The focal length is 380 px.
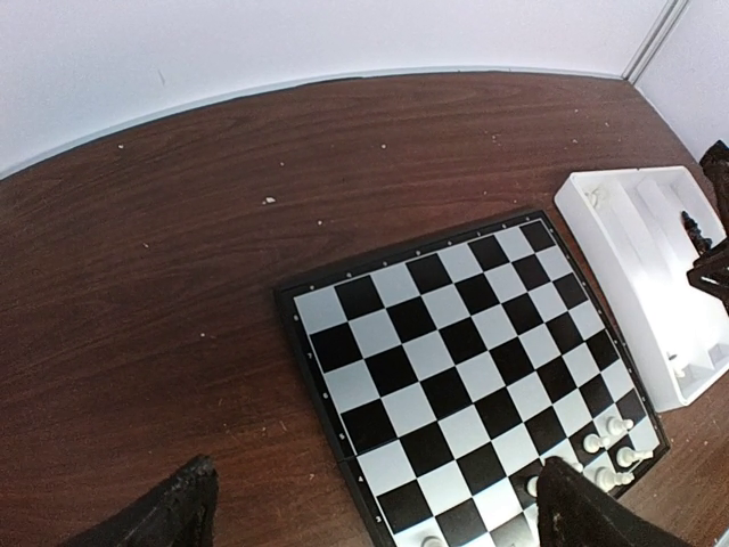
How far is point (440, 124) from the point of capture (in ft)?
1.406

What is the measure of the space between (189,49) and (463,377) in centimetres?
45.5

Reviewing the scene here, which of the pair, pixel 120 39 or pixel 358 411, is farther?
pixel 120 39

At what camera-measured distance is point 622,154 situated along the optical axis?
1.542ft

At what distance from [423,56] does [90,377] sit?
564mm

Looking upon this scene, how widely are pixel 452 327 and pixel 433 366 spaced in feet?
0.120

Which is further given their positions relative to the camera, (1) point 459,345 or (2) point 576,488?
(1) point 459,345

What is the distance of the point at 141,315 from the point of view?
0.940 ft

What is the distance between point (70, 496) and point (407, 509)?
10.70 inches

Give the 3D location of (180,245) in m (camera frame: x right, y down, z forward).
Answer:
(-0.178, -0.035, 0.320)

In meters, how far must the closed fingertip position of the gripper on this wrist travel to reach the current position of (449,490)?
0.186

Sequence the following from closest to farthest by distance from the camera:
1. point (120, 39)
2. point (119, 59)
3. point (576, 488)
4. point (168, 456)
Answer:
point (576, 488), point (168, 456), point (120, 39), point (119, 59)

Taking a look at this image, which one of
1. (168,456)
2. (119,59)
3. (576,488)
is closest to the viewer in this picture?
(576,488)

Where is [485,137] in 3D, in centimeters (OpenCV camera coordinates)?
(13.6, -17.9, 43.0)

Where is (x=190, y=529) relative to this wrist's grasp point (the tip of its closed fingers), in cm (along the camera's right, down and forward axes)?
(-4.8, 0.9, -1.7)

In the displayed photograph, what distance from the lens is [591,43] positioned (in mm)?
535

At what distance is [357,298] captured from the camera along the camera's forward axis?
0.988 feet

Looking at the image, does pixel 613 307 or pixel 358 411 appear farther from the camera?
pixel 613 307

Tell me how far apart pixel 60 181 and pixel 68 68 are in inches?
5.31

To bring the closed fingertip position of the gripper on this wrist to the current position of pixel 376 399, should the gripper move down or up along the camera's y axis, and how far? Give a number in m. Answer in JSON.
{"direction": "down", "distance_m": 0.030}

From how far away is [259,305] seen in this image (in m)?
0.305

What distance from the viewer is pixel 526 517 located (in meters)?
0.238

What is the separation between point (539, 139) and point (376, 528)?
470 millimetres

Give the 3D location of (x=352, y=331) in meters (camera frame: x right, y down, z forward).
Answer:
(-0.017, 0.035, 0.289)

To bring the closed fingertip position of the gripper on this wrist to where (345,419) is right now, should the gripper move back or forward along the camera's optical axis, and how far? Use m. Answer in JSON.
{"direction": "forward", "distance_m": 0.167}

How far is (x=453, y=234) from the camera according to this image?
339mm

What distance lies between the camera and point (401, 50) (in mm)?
469
